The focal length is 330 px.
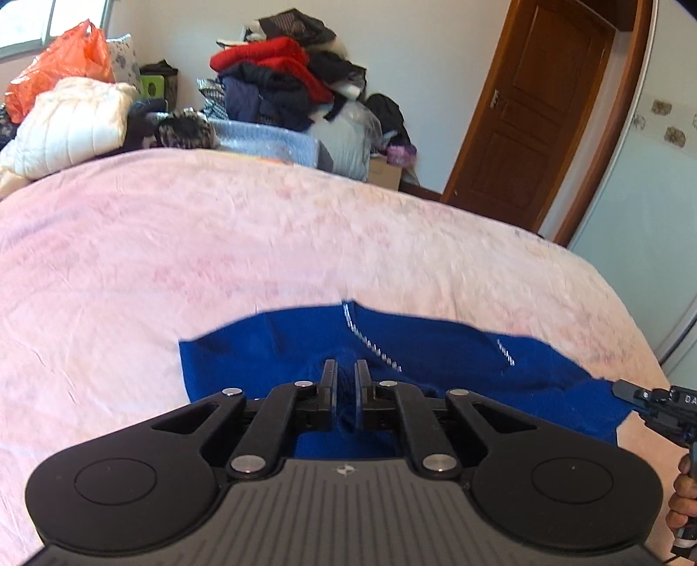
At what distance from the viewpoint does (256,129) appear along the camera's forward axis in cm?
85.3

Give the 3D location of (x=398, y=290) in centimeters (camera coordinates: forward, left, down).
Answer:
(41.3, -6.8, 0.0)

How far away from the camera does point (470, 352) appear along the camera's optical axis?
0.348 m

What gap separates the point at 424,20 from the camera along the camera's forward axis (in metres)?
1.641

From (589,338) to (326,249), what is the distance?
46.7 cm

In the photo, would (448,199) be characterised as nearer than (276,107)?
No

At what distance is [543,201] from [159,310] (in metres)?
2.820

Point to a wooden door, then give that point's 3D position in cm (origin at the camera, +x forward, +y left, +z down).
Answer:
(545, 109), at (183.9, -151.2, -136.3)

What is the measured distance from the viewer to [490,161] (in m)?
2.164

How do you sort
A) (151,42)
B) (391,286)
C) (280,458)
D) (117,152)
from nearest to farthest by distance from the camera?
(280,458), (391,286), (117,152), (151,42)

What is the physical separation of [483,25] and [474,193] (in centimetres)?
134.9

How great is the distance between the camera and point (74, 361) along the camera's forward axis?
211 millimetres

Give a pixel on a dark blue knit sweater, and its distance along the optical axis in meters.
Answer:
[436,348], 0.342 meters

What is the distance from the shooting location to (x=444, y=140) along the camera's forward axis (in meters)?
2.170

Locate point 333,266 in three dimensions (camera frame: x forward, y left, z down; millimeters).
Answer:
(418, 14, -31)

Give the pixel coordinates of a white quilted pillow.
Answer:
[70,122]

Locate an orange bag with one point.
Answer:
(57,65)

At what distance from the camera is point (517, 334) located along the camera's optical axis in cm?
40.5

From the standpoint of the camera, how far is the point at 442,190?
241.9 centimetres

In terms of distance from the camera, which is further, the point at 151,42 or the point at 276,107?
the point at 151,42

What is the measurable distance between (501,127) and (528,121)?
0.775 feet

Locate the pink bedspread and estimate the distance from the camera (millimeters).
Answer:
(218, 244), 389 millimeters
